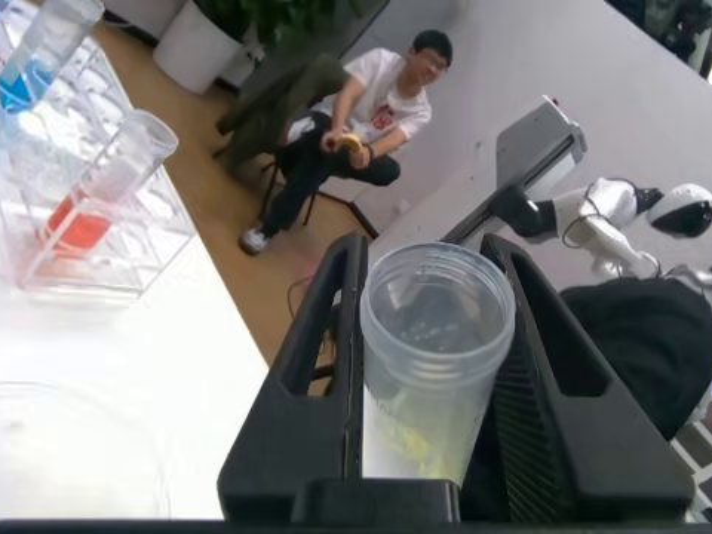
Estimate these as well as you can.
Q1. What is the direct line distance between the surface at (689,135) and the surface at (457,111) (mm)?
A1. ~1422 millimetres.

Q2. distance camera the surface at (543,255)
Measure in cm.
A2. ~290.9 centimetres.

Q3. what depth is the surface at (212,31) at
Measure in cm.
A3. ~270.9 centimetres.

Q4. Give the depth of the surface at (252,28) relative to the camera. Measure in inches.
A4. ~120.2 inches.

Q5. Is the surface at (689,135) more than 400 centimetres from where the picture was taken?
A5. No.

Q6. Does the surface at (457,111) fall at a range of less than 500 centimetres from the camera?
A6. Yes.

